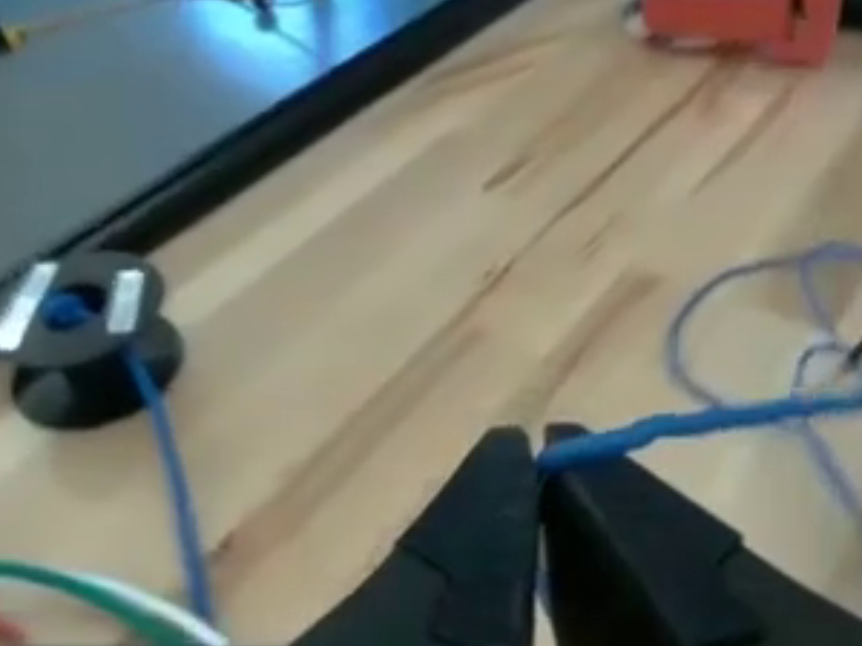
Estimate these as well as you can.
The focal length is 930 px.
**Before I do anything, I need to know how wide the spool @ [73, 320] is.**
53 mm

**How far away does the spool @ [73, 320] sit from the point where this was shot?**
346 mm

